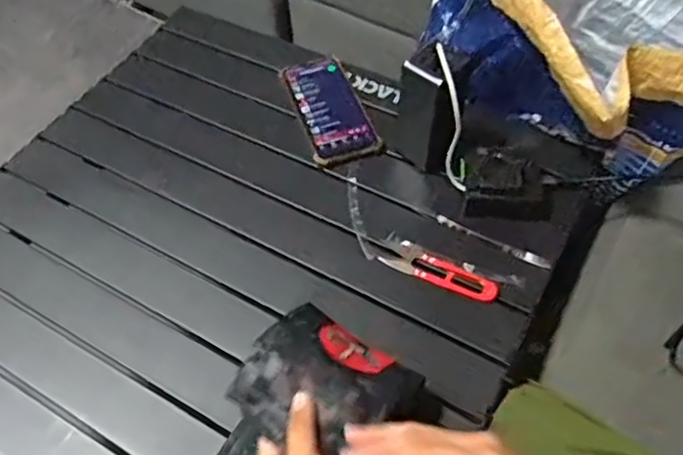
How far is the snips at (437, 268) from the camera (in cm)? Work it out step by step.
Edge pixels: (391, 248), (499, 293)
Actual size across the view ≈ 11.4 cm
Size in the image = √((499 - 391)² + (293 - 248)²) = 117 px
Focal length ≈ 610 px
Distance from the camera = focal length · actual size / size in the image = 610 · 11.4 / 117 = 59.4 cm
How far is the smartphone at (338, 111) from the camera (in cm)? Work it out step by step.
Edge pixels: (313, 60), (352, 160)
Actual size across the view ≈ 12.8 cm
Size in the image = √((352 - 313)² + (160 - 60)²) = 107 px
Distance from the camera = focal length · actual size / size in the image = 610 · 12.8 / 107 = 73.0 cm
